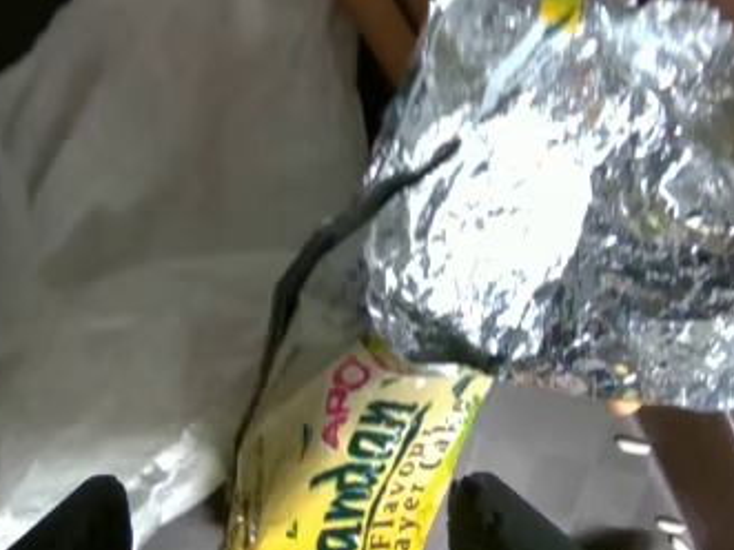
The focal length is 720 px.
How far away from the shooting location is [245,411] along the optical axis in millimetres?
115

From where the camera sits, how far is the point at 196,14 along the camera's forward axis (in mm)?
114

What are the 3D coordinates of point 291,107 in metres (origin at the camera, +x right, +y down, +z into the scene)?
(-0.013, -0.028, 0.119)

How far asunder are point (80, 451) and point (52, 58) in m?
0.063

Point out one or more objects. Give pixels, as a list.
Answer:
- crumpled white-green-yellow plastic wrapper [619,233]

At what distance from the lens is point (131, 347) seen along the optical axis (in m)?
0.110

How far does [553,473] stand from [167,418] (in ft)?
0.272

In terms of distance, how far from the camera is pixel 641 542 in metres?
0.159

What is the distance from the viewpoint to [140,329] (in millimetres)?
111

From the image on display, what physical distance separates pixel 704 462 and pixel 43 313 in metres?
0.128

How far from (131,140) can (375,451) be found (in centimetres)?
6.2

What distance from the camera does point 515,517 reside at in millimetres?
80

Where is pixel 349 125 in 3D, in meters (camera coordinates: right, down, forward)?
(-0.003, -0.026, 0.123)

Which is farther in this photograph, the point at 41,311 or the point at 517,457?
the point at 517,457

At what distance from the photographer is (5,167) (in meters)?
0.108

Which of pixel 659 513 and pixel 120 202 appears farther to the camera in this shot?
pixel 659 513

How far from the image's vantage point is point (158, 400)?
0.111 meters

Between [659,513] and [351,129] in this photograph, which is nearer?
[351,129]
